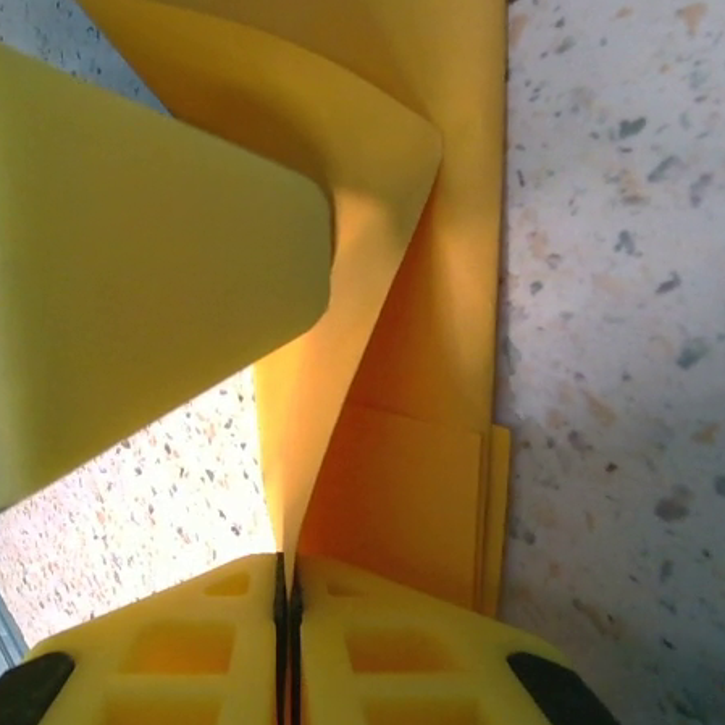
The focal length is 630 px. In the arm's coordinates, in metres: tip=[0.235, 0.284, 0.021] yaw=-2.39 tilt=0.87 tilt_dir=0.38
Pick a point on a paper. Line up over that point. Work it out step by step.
Paper: pixel (406, 491)
Going straight down, the gripper lands at: (357, 552)
Error right in the image: about 0.014 m
Error up in the image: about 0.016 m
Image right, in the arm's axes = (cos(yaw), sin(yaw)) = (cos(-2.39), sin(-2.39)) = (-0.731, -0.683)
Image up, in the arm's axes = (-sin(yaw), cos(yaw)) = (0.683, -0.731)
Move = error right * image right + error up * image up = 0.014 * (-0.731, -0.683) + 0.016 * (0.683, -0.731) = (0.001, -0.021) m
New position = tip + move = (0.235, 0.284) + (0.001, -0.021) = (0.236, 0.263) m
Length of the move = sqrt(0.001^2 + (-0.021)^2) = 0.021 m
Already lined up (within 0.02 m)? 0.021 >= 0.02, so no
